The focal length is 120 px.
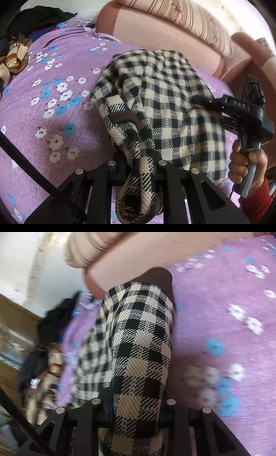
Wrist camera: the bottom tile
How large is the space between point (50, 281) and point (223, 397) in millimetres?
1104

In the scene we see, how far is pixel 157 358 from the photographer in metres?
0.097

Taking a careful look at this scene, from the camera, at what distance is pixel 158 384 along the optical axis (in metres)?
0.087

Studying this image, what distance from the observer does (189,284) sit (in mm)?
213

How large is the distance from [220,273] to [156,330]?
20.4cm

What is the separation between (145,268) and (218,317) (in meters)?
0.293

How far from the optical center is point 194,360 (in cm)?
15.1

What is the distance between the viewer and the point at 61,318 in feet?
2.089

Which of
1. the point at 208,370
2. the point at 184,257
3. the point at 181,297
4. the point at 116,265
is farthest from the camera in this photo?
the point at 116,265

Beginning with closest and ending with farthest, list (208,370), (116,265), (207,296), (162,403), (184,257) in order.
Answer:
(162,403) < (208,370) < (207,296) < (184,257) < (116,265)

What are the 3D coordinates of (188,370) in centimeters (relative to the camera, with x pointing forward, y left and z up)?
(15.1, -6.9, -3.5)

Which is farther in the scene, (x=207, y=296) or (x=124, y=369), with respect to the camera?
(x=207, y=296)

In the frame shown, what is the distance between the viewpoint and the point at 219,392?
11.1cm

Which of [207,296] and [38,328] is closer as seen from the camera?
[207,296]

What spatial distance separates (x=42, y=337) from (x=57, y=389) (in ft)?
1.303

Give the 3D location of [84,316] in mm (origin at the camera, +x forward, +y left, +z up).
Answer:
(500, 242, 127)

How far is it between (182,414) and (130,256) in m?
0.413

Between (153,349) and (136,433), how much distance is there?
68mm

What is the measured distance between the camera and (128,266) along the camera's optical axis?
0.341 meters

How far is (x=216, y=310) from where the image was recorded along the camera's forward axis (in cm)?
15.4

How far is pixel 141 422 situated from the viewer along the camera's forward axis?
7.0 centimetres

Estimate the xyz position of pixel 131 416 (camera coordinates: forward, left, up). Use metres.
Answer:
(0.071, 0.004, -0.050)

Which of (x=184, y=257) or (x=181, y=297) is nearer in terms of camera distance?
(x=181, y=297)
